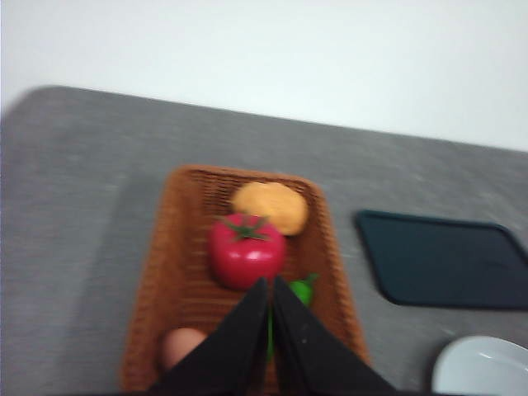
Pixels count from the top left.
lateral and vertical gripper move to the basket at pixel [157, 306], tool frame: Left 4 inches and down 5 inches.
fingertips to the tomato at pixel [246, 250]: 10 inches.
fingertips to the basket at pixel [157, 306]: 9 inches.
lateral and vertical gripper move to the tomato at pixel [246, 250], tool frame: Left 1 inch and down 4 inches.
